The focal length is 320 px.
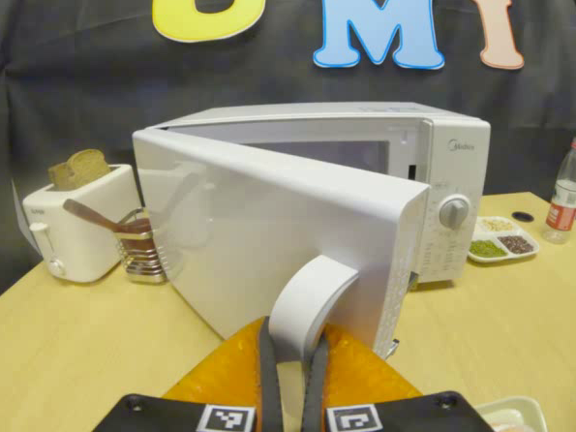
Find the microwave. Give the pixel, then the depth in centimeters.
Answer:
(447, 149), 31.8 centimeters

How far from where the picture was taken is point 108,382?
10.80 inches

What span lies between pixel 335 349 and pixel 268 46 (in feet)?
2.575

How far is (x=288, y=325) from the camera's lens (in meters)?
0.118

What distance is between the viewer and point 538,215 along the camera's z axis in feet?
1.948

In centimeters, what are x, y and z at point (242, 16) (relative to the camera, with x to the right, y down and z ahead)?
(-12.0, -56.7, 62.6)

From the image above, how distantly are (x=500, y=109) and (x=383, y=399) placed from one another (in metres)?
0.951

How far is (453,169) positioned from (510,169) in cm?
64.4

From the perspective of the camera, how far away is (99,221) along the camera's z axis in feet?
1.347

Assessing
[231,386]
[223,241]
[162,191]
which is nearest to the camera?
[231,386]

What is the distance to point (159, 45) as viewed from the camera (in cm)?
63.1

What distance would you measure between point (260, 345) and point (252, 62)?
2.510 feet

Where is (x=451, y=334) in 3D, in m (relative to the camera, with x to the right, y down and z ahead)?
(0.207, 0.179, 0.332)

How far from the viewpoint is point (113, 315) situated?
397mm

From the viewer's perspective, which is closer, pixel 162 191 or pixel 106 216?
pixel 162 191

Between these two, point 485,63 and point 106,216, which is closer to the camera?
point 106,216

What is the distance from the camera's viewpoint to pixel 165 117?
72.7 centimetres

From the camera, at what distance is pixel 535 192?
77.4 cm
